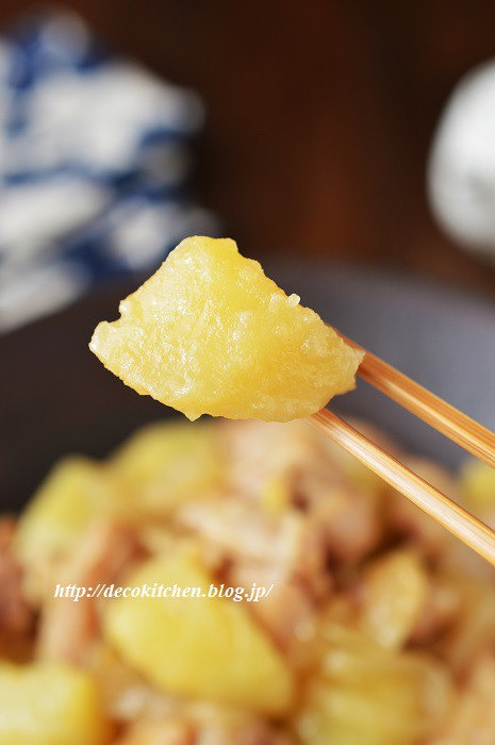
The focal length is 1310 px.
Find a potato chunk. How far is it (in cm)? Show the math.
Location: (224, 340)
Endpoints: (102, 323), (353, 376)
Span in the image = √((353 - 102)² + (376 - 323)²) = 257 px
Actual span ≈ 3.7 cm
Depth = focal length · actual span / span in the image = 1310 · 3.7 / 257 = 18.9 cm
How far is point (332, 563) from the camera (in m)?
0.28
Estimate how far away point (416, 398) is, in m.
0.20
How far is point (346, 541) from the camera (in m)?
0.27
